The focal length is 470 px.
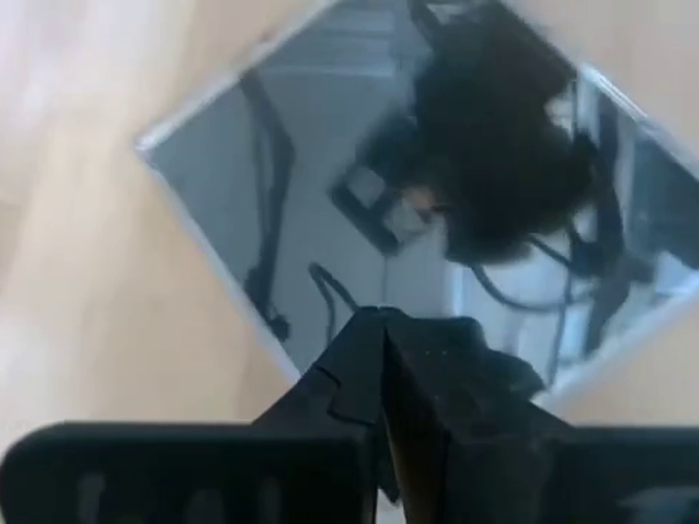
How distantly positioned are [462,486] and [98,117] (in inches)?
6.74

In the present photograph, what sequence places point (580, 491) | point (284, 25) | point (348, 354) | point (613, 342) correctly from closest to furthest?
point (580, 491), point (348, 354), point (613, 342), point (284, 25)

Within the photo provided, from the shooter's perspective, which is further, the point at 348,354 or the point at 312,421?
the point at 348,354

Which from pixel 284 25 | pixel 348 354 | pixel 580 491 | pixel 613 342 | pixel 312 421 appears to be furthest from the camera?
pixel 284 25

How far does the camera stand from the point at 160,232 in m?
0.15

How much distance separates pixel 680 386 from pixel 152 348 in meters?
0.15

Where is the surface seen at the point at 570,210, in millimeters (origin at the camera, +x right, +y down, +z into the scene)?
(63, -15, 137)

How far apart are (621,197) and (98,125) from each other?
17.4 cm

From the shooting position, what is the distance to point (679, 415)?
0.12 meters

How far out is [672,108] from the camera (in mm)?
140

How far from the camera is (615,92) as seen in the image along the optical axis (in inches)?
5.62

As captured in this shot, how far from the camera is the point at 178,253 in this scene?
15.1 cm

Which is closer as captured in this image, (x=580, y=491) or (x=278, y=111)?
(x=580, y=491)

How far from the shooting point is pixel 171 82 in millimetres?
165

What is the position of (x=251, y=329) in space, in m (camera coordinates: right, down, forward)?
(-0.030, 0.021, 0.142)

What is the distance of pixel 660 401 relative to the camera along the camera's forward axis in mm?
124

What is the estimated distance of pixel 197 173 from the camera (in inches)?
6.10

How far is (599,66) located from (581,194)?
42 mm

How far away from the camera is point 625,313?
0.13 metres

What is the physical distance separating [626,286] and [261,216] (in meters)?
0.11

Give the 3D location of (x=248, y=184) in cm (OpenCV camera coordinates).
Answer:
(-3.3, -2.5, 15.1)

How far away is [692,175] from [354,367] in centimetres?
12.0

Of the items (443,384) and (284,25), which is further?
(284,25)
